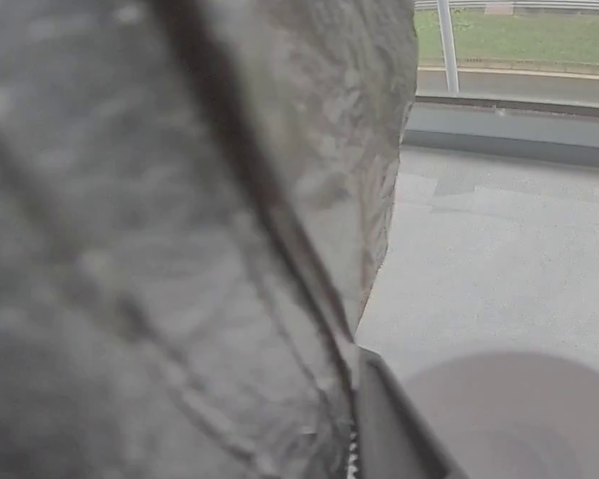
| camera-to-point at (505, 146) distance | 0.529 meters |
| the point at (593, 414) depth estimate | 0.333 meters |
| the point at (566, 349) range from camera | 0.379 meters |
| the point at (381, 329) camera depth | 0.487 meters |
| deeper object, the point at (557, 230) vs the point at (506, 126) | The point at (506, 126) |
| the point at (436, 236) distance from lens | 0.525 meters |
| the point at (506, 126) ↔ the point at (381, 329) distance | 0.374 meters |
